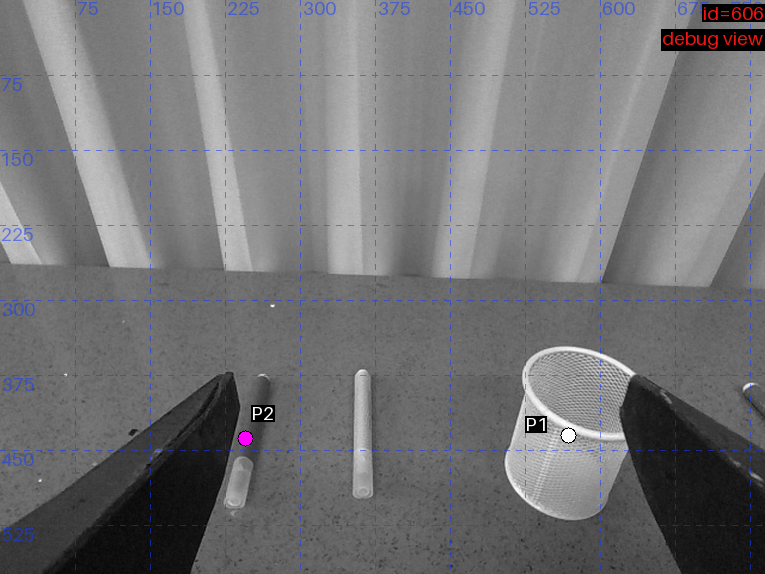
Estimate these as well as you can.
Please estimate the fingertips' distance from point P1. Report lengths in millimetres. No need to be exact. 250
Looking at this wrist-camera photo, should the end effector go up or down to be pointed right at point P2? down
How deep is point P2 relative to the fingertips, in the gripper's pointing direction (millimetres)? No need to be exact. 210
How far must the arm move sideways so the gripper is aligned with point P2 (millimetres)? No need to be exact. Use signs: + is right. -124
